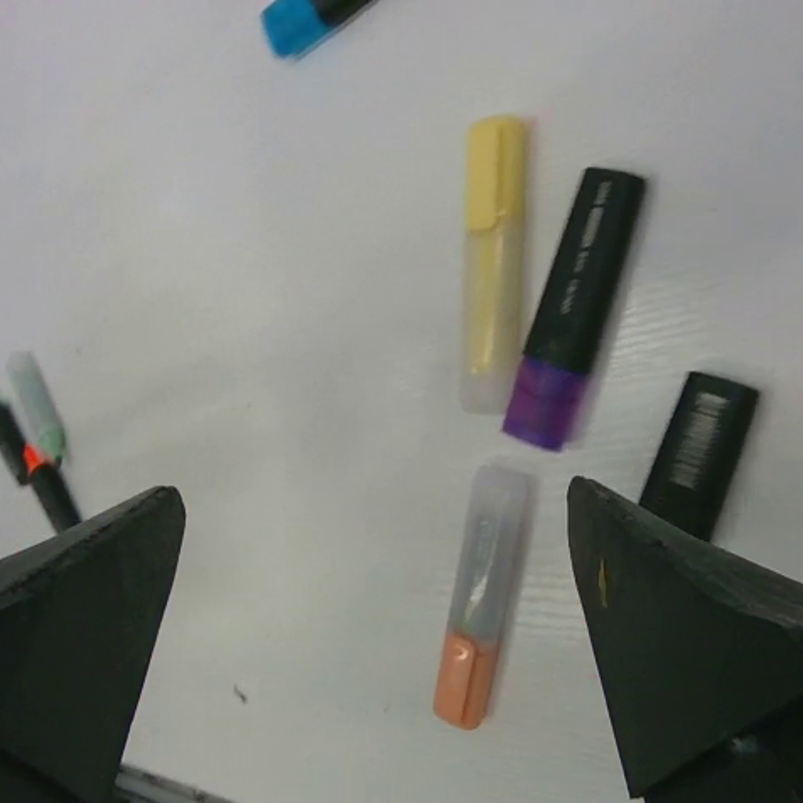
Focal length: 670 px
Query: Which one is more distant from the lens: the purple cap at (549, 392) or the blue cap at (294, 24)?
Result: blue cap
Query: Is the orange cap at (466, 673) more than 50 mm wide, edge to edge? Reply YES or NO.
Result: NO
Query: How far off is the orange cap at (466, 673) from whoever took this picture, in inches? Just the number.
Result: 11.2
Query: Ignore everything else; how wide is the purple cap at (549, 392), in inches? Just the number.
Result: 1.0
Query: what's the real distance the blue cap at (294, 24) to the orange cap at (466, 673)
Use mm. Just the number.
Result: 307
